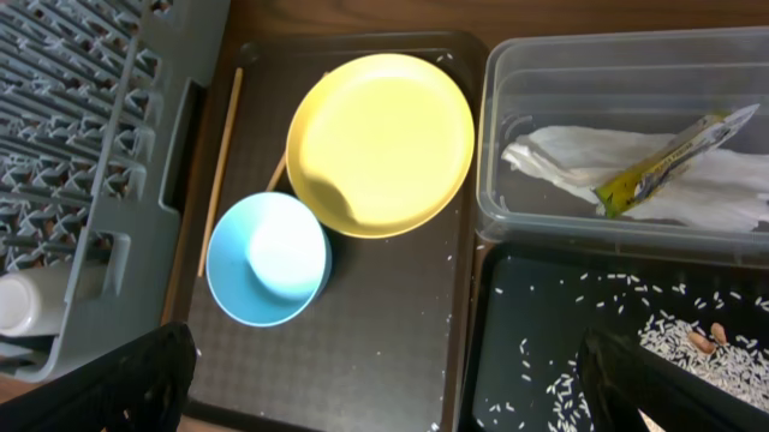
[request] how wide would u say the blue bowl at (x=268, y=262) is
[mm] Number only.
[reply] 118
